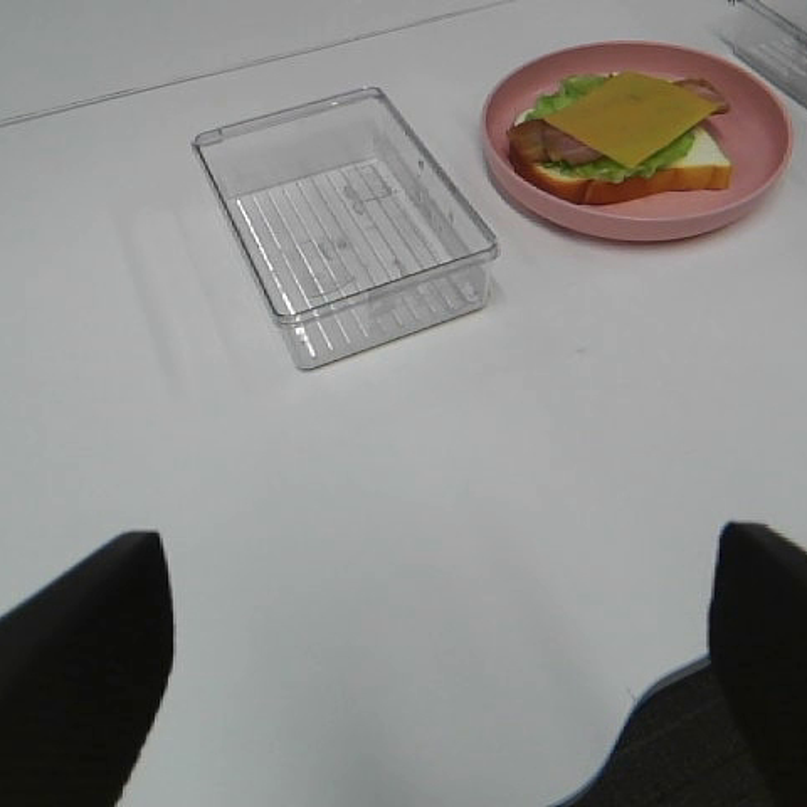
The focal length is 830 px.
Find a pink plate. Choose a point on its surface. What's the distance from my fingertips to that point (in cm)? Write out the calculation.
Where the fingertips would meet: pixel (438, 585), depth ≈ 12.1 cm
Pink plate: pixel (754, 133), depth ≈ 58.2 cm
Forward = object depth − fingertip depth = 58.2 − 12.1 = 46.1 cm
Right of the fingertips ≈ 22.0 cm
Down from the fingertips ≈ -19.4 cm
Total distance = √(forward² + right² + down²) = √(46.1² + 22.0² + (-19.4)²) = 54.6 cm
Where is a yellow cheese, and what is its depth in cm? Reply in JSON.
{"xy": [634, 113], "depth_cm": 56.6}
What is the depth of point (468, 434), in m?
0.441
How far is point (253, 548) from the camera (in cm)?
40.0
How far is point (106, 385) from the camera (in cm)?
47.1
